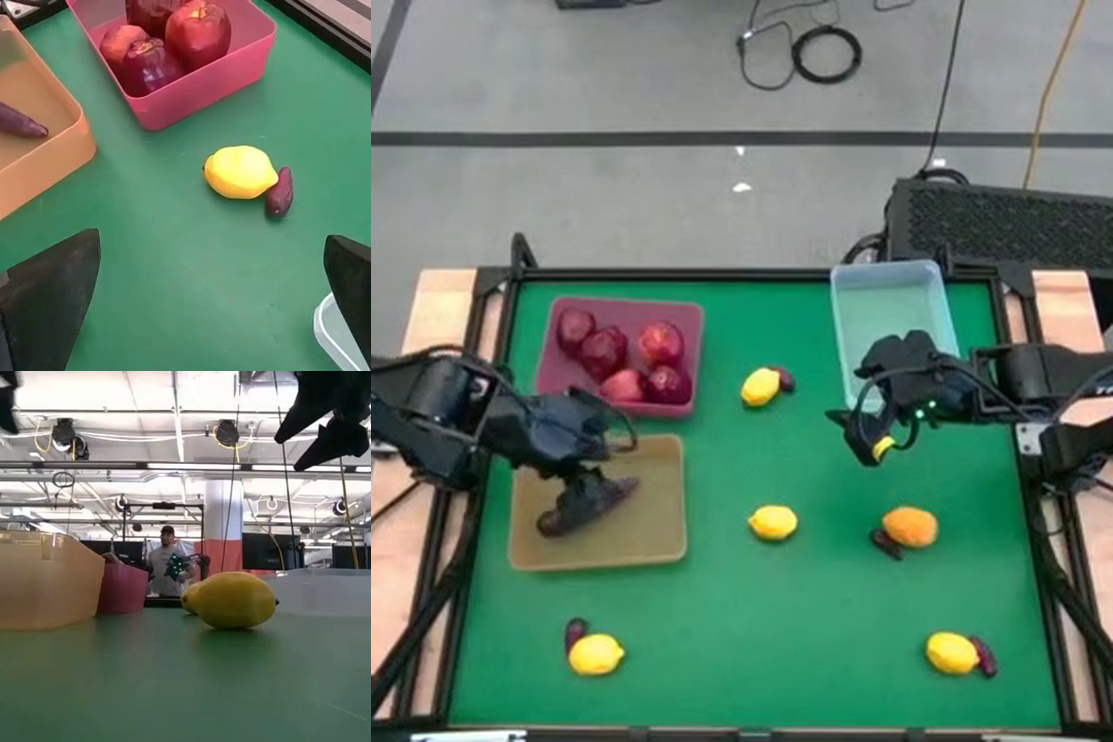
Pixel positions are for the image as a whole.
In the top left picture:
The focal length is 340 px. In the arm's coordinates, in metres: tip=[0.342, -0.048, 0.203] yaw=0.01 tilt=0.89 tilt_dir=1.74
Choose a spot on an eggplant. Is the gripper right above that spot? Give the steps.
Eggplant: pixel (279, 192)
Going straight down, the gripper lands at: (243, 327)
Offset right in the image ≈ 0.044 m
Offset up in the image ≈ 0.115 m
Image right, in the arm's axes = (cos(yaw), sin(yaw)) = (cos(0.01), sin(0.01)) = (1.000, 0.010)
Image up, in the arm's axes = (-sin(yaw), cos(yaw)) = (-0.010, 1.000)
Move = offset right × image right + offset up × image up = 0.044 × (1.000, 0.010) + 0.115 × (-0.010, 1.000) = (0.043, 0.115) m
Target = tip + move = (0.342, -0.048) + (0.043, 0.115) = (0.385, 0.067) m
Distance to move = √(0.043² + 0.115²) = 0.123 m
Lined up (within 0.02 m)? 0.123 ≥ 0.02, so no
